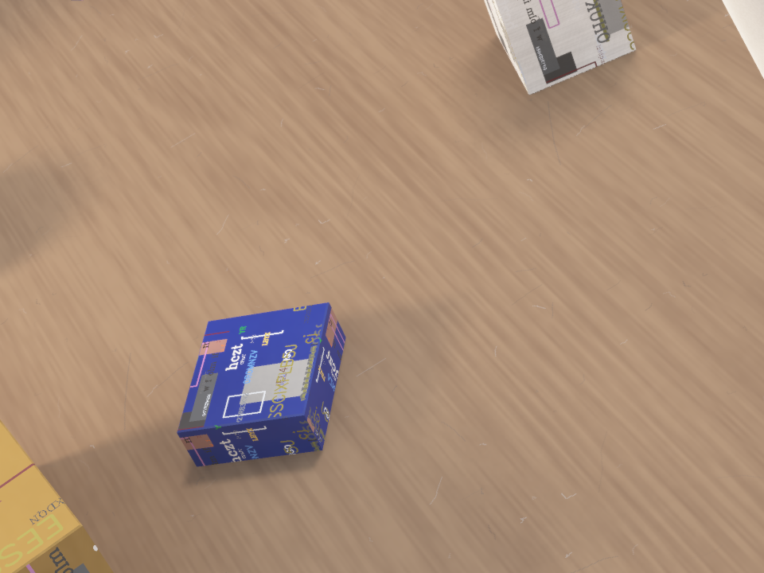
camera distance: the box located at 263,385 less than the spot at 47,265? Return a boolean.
true
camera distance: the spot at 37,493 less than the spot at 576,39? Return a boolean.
true
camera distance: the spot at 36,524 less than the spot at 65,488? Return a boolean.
true
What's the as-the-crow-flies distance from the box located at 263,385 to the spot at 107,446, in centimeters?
around 10.4cm
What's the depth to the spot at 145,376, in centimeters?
around 105.4cm
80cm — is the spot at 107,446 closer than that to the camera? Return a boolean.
false
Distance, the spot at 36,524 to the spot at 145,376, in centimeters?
around 20.6cm
